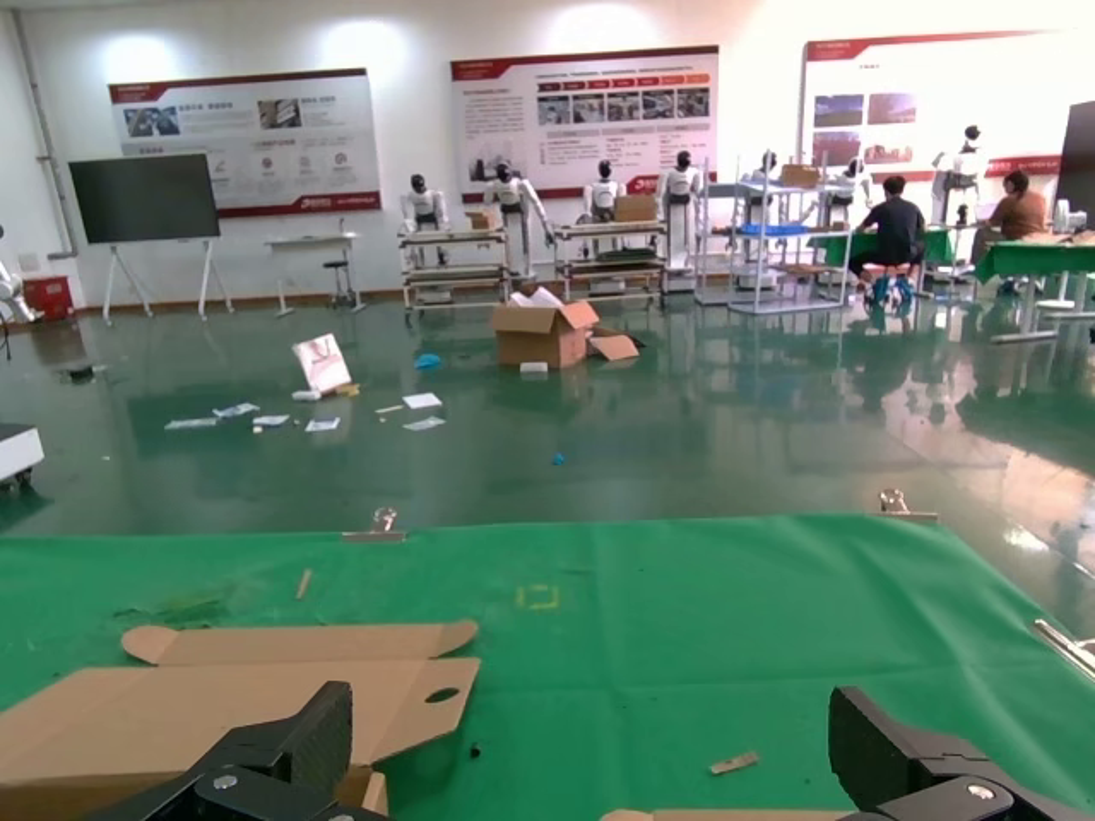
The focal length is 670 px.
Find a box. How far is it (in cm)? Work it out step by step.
Location: (534, 334)
Edges: (497, 338), (586, 334)
Size in pixels = √((586 - 497)² + (338 - 334)²) = 89 px
True size ≈ 58.3 cm
Distance = focal length × true size / size in pixels = 670 × 58.3 / 89 = 438.9 cm
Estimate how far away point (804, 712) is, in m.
0.472
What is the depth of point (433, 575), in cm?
67.8
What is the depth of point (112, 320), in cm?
658.7
